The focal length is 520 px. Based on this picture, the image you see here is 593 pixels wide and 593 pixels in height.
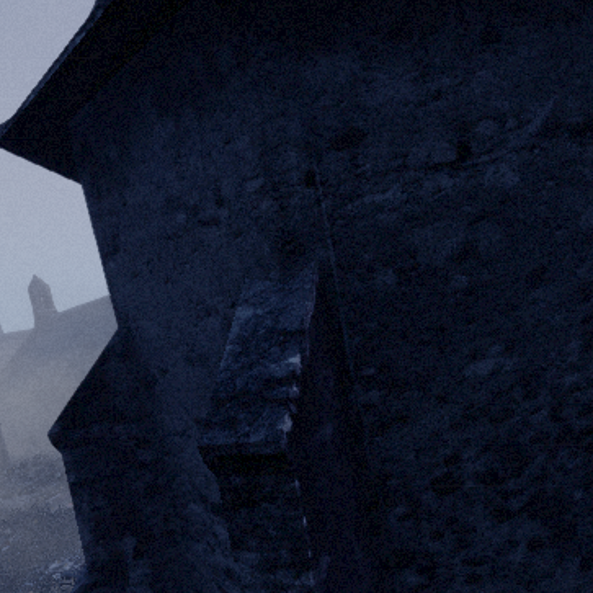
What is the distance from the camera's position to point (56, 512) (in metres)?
15.5

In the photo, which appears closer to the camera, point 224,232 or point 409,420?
point 409,420

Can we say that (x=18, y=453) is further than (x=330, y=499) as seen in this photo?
Yes

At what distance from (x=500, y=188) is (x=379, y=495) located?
2.73 metres

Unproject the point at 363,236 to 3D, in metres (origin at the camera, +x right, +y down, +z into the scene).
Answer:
(0.54, -0.45, 4.29)

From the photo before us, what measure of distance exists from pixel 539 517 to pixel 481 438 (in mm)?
933

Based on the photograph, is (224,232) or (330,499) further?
(224,232)

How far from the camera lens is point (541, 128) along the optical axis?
442 cm

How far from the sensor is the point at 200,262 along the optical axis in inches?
197

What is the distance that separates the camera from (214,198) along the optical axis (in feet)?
15.5

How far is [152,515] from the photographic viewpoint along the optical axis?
5.94 m

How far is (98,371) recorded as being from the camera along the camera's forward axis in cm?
595

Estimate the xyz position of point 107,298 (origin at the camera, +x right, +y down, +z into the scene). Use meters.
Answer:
(-15.26, 0.53, 43.93)

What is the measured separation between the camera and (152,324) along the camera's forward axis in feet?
18.9

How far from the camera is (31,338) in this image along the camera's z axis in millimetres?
51759

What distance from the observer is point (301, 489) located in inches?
132

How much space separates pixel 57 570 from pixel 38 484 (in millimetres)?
9231

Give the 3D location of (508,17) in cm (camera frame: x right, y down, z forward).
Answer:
(168, -213, 445)

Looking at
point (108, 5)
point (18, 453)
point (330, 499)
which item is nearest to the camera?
point (330, 499)

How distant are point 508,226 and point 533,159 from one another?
1.85ft

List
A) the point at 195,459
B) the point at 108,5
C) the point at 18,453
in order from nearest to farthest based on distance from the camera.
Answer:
the point at 108,5
the point at 195,459
the point at 18,453

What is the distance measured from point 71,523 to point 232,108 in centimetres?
1347

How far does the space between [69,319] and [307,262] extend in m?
47.7
